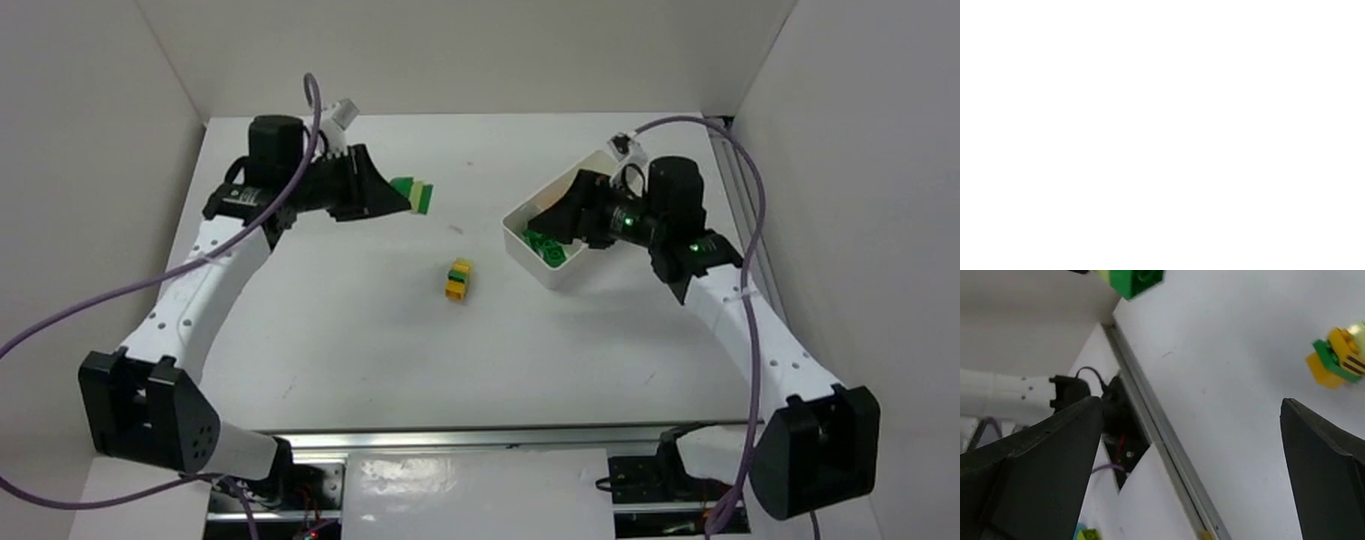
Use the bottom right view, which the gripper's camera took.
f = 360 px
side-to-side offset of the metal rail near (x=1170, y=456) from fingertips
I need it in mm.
Left 49 mm

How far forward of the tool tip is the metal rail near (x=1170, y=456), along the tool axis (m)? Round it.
0.16 m

